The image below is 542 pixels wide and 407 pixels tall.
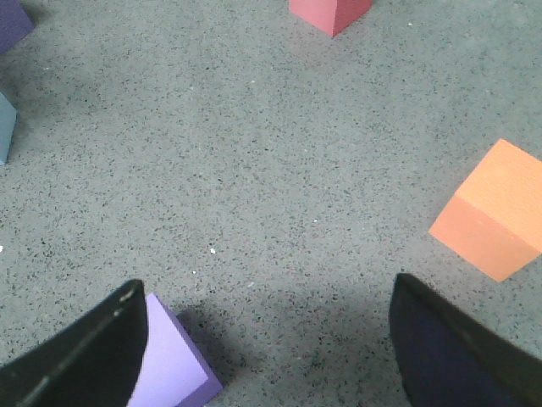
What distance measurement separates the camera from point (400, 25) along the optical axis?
0.437 meters

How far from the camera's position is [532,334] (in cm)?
28.6

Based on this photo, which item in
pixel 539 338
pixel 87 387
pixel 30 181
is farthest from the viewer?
pixel 30 181

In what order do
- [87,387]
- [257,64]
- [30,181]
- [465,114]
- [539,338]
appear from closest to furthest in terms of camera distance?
[87,387] < [539,338] < [30,181] < [465,114] < [257,64]

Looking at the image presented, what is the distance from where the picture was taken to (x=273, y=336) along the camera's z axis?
290 mm

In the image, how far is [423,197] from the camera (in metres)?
0.339

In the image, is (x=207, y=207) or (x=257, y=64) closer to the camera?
(x=207, y=207)

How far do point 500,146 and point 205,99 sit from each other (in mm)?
250

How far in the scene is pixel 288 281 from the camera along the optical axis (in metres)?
0.308

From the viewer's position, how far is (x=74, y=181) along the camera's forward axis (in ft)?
1.164

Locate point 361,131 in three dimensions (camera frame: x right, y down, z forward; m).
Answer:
(0.083, -0.056, 0.373)

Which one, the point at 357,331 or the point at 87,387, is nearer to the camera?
the point at 87,387

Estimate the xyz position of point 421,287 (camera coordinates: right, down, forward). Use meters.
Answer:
(0.038, 0.023, 0.106)

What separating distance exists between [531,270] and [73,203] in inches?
14.07

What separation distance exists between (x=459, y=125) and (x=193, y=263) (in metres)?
0.260

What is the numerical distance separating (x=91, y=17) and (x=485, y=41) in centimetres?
41.2

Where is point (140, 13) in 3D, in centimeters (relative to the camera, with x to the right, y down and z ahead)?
(-13.9, -19.4, 45.6)

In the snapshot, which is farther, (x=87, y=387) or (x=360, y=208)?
(x=360, y=208)

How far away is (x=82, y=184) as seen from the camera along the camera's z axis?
353mm

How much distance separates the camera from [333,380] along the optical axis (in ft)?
0.904

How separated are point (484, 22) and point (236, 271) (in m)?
0.365

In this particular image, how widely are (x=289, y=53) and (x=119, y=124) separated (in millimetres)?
179

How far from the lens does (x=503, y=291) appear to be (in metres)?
0.301
